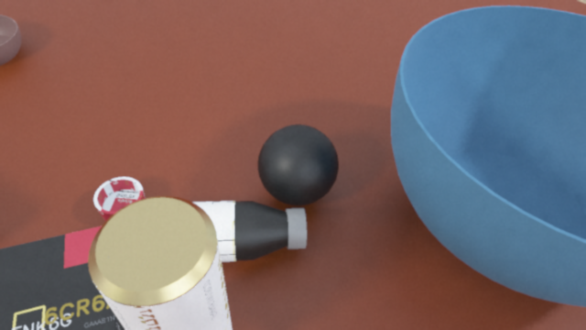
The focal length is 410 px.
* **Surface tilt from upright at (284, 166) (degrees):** 41
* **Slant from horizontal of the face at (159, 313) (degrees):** 90
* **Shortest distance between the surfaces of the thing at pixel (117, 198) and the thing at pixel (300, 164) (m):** 0.09
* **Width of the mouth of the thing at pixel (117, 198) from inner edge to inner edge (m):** 0.03
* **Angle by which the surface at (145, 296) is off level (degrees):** 45
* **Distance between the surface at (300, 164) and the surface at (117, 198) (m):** 0.16
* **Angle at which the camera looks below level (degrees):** 48
